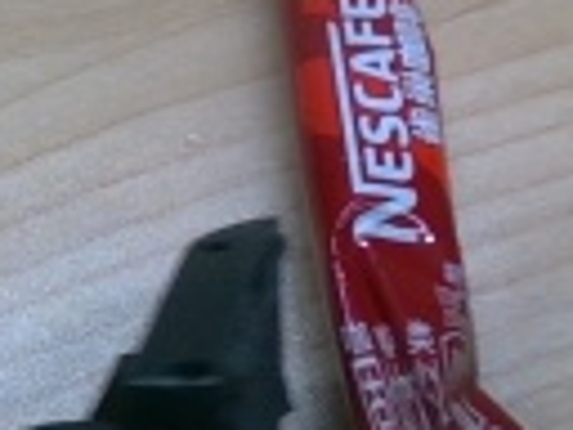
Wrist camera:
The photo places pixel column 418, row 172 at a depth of twelve centimetres.
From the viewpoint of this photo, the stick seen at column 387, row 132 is twelve centimetres away.
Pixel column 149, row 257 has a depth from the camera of thirteen centimetres.
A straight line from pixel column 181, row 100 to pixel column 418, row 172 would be four centimetres long.
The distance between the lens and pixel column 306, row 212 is thirteen centimetres.
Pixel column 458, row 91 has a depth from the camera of fifteen centimetres.
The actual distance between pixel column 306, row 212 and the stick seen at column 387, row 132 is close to two centimetres.
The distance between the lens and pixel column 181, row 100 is fourteen centimetres.
